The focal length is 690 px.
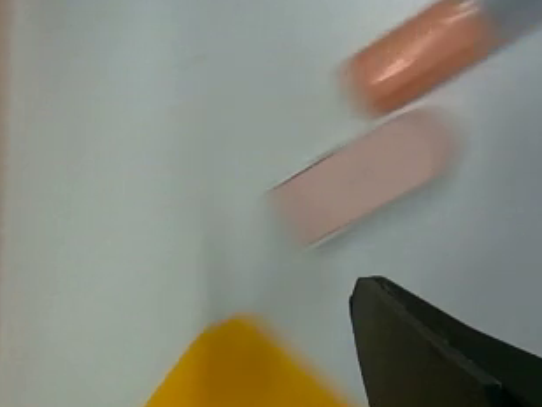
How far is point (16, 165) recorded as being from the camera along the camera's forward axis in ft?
0.943

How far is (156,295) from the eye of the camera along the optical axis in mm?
280

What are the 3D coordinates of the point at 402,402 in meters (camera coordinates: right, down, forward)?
(0.022, 0.034, 0.120)

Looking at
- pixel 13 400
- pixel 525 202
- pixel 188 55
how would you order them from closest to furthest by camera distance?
1. pixel 525 202
2. pixel 188 55
3. pixel 13 400

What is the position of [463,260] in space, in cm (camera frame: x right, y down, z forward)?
(6.6, 2.0, 24.8)

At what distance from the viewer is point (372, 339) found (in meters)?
0.139

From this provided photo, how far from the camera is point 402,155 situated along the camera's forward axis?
0.247 meters

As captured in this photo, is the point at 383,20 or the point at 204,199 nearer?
the point at 383,20

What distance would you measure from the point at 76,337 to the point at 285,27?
0.158 m

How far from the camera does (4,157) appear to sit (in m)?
0.288

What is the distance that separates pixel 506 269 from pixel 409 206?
38mm

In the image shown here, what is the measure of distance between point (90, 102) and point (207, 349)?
111 millimetres

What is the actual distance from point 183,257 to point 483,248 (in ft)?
0.366

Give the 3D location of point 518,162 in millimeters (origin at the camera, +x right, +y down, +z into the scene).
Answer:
(81, -14, 239)

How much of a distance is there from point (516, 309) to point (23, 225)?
0.199 m

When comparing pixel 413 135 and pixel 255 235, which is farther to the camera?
pixel 255 235

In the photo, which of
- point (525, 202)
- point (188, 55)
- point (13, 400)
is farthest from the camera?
point (13, 400)

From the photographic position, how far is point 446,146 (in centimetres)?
24.4

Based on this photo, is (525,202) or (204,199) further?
(204,199)

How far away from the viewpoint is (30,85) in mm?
280

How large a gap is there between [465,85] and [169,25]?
11.0 centimetres

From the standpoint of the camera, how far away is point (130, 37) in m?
0.265

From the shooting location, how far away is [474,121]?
0.240m
